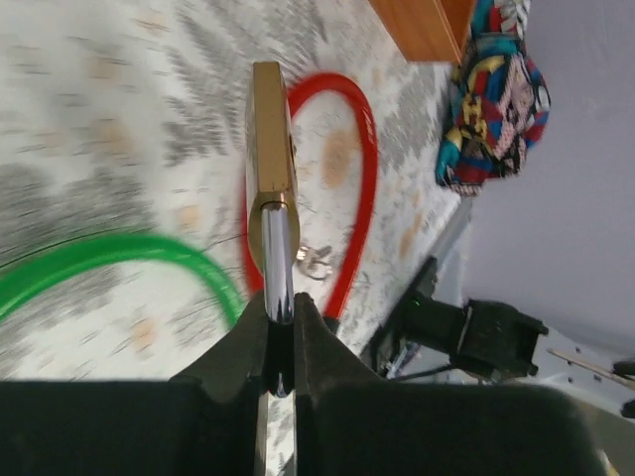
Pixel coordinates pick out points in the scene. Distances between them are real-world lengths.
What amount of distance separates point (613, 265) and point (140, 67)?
31.60 inches

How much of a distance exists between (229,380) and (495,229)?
80.9 cm

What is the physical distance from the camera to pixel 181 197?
210 mm

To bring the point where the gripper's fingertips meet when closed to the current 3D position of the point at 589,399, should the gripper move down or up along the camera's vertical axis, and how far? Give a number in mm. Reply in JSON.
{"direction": "down", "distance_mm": 151}

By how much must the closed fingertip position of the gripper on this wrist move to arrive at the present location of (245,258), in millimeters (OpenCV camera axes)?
(-33, -8, 116)

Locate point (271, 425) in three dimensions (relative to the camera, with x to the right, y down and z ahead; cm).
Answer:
(-3.7, 15.0, 33.7)

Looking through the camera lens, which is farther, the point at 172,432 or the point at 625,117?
the point at 625,117

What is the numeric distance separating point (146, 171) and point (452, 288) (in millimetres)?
702

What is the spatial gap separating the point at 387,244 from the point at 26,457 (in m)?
0.458

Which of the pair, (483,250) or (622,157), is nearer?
(622,157)

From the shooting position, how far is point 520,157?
1.793 ft

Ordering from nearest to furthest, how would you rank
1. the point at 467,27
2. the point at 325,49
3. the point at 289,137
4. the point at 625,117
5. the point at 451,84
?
the point at 289,137, the point at 325,49, the point at 467,27, the point at 451,84, the point at 625,117

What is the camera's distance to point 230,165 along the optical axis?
235 millimetres

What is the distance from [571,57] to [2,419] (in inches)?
28.83

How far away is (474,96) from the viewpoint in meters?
0.515

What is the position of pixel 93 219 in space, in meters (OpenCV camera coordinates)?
(-0.093, -0.008, 0.171)

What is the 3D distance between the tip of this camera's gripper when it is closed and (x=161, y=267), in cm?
8.9

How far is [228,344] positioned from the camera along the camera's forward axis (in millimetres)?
93

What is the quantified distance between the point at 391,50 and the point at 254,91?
28.6 centimetres

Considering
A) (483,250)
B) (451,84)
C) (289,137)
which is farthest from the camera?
(483,250)

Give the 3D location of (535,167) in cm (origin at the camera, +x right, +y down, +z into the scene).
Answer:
(34.9, -11.4, 70.9)

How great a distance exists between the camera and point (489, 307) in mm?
512

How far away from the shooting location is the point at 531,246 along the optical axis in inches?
31.03

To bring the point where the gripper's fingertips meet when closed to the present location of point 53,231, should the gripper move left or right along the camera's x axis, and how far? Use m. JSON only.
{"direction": "left", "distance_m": 0.090}

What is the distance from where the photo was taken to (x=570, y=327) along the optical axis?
84.2 centimetres

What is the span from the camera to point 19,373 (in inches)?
6.18

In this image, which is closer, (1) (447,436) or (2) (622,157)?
(1) (447,436)
